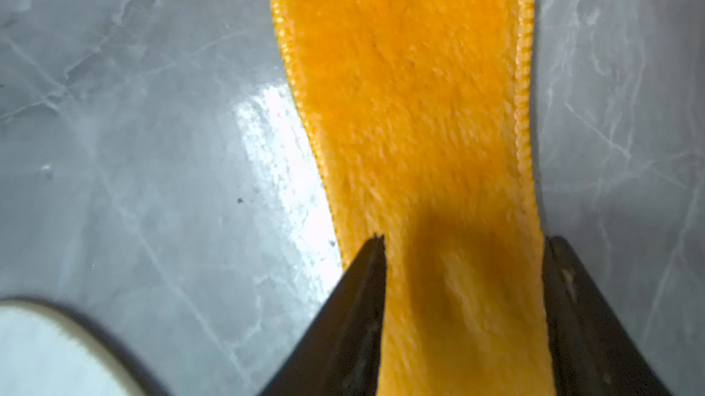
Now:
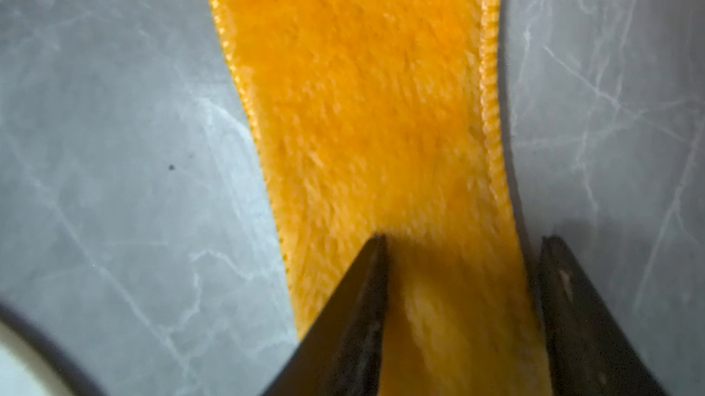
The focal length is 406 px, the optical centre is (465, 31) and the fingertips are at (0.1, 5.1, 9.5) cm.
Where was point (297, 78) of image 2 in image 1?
[359, 123]
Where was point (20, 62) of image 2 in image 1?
[113, 104]
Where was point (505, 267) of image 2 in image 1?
[538, 289]
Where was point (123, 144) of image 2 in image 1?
[199, 178]
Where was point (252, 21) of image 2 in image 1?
[321, 74]
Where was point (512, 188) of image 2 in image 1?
[542, 220]
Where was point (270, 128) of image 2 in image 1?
[337, 167]
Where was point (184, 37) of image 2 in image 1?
[254, 86]
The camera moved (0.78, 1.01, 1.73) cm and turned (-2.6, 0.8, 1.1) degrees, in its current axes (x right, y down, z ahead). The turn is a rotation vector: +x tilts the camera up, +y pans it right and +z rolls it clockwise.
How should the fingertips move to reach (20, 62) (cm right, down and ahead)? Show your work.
Match in image 1: (113, 104)
Lens distortion: small
Corrected for the turn = (113, 104) rotated by (2.6, -0.8, -1.1) degrees = (107, 93)
Parallax in x = 107 − 20 = 87 px
Pixels from centre = 107 − 465 = -358 px
Depth = (focal length × move right − pixels from centre × move ahead) / parallax = (406 × 0.78 − (-358) × 1.73) / 87 = (316.68 − (-619.34)) / 87 = 936.02 / 87 = 10.8 cm
Right of the camera = (x − centre x) × depth / focal length = (20 − 465) × 10.8 / 406 = -11.8 cm
Down from the camera = (y − centre y) × depth / focal length = (62 − 31) × 10.8 / 406 = 0.8 cm
Offset = (right, down, depth) − fingertips = (-11.8, 0.8, 10.8) − (0.1, 5.1, 9.5) = (-11.9, -4.3, 1.3) cm
Between the fingers? no
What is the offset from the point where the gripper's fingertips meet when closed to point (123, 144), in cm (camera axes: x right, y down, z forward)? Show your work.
Match in image 1: (199, 178)
Lens distortion: small
Corrected for the turn = (199, 178) rotated by (2.6, -0.8, -1.1) degrees = (198, 164)
Parallax in x = 198 − 123 = 75 px
Pixels from centre = 198 − 465 = -267 px
Depth = (focal length × move right − pixels from centre × move ahead) / parallax = (406 × 0.78 − (-267) × 1.73) / 75 = (316.68 − (-461.91)) / 75 = 778.59 / 75 = 10.4 cm
Right of the camera ≈ -8.8 cm
Down from the camera ≈ 2.7 cm
Offset = (right, down, depth) − fingertips = (-8.8, 2.7, 10.4) − (0.1, 5.1, 9.5) = (-8.9, -2.4, 0.9) cm
Between the fingers? no
